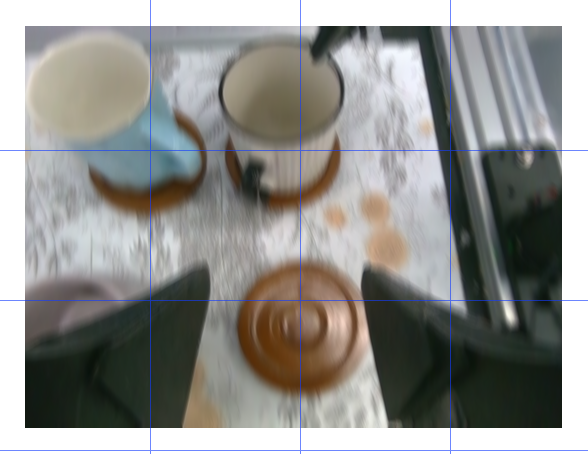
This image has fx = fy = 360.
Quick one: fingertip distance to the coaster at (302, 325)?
about 16.7 centimetres

